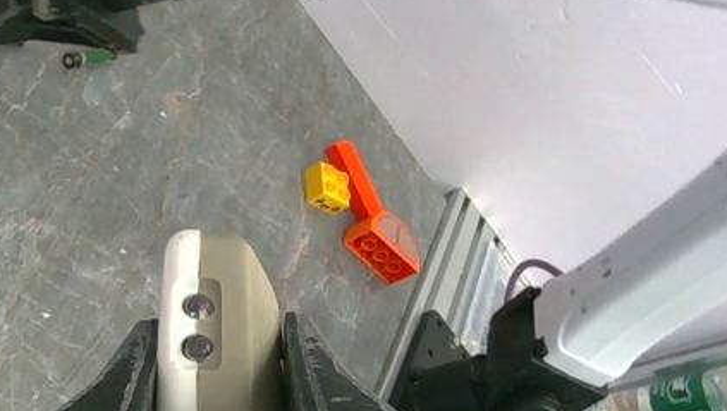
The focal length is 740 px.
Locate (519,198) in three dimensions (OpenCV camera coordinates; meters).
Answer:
(0.163, -0.006, 0.847)

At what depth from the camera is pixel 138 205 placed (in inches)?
18.19

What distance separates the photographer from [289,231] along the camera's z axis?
1.897 feet

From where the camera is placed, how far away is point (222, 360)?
11.5 centimetres

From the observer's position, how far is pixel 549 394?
20.51 inches

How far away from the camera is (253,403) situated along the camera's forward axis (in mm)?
114

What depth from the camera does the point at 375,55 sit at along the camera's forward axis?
31.12 inches

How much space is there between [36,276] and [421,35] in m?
0.499

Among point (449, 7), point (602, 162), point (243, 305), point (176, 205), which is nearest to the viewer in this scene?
point (243, 305)

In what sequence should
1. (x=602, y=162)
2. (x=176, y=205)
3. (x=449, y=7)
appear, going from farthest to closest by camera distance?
(x=602, y=162) > (x=449, y=7) > (x=176, y=205)

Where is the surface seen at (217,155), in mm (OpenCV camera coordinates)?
(-110, -37, 546)

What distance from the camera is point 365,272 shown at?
2.096 ft

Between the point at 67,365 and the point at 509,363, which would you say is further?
the point at 509,363

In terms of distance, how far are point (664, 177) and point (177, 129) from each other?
501 mm

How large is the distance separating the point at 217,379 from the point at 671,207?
0.395 metres

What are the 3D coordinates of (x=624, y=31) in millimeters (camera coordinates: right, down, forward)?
(229, -155, 727)

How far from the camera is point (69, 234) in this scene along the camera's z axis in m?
0.409

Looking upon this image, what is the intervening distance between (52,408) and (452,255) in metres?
0.491

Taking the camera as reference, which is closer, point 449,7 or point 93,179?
point 93,179

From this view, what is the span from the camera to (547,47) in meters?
0.751

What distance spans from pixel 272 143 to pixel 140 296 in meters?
0.214

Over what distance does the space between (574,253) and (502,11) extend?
0.932 ft

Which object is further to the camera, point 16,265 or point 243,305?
point 16,265
